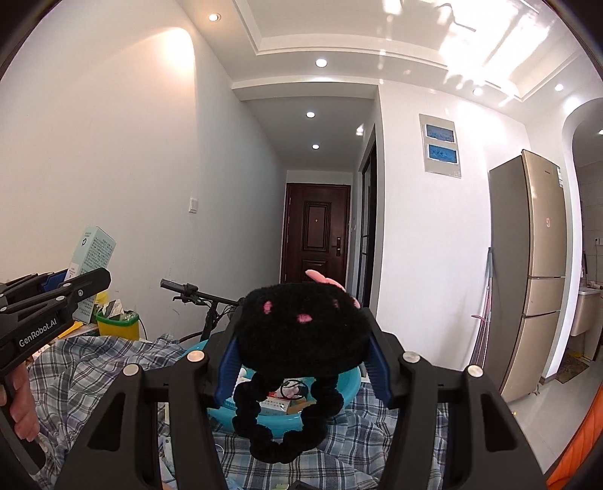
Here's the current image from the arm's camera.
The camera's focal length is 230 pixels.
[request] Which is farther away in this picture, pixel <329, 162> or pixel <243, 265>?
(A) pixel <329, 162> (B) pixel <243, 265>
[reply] A
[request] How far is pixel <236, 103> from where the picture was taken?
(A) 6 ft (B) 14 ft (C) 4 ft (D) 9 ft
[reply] A
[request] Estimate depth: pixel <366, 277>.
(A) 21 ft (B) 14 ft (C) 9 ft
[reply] C
